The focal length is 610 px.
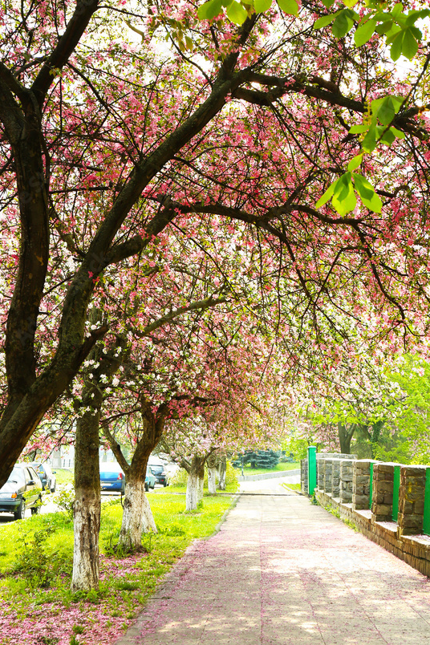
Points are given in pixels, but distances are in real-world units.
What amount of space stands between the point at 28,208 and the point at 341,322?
23.9 ft

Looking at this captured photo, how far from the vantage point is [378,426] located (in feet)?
117

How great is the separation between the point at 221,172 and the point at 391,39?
210 inches

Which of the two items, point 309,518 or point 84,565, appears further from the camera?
point 309,518

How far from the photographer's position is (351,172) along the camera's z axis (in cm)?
276

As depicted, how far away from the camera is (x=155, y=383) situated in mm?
11060

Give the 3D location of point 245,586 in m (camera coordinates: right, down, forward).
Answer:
(0.46, 3.97, 9.02)

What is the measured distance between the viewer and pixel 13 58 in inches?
263

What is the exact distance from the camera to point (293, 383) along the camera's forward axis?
1092cm

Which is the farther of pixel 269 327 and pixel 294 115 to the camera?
pixel 269 327

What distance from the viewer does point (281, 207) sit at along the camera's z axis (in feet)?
21.8

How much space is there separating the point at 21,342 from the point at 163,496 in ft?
97.1

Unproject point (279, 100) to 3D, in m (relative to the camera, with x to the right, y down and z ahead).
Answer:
(0.69, -2.38, 6.53)

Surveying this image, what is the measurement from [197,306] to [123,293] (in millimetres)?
1236

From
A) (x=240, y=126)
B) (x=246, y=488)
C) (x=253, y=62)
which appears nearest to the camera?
(x=253, y=62)

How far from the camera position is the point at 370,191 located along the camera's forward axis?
265 cm

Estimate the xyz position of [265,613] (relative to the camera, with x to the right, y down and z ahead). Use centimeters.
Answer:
(63, 358, 737)

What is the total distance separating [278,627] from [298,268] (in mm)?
4075

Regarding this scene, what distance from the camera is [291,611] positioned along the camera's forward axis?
744cm

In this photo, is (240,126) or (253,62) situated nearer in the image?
(253,62)

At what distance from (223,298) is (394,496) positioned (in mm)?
6772

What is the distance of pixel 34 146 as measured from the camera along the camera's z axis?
4875mm

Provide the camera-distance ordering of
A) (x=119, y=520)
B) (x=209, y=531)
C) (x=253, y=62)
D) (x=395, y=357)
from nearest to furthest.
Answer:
(x=253, y=62), (x=395, y=357), (x=209, y=531), (x=119, y=520)
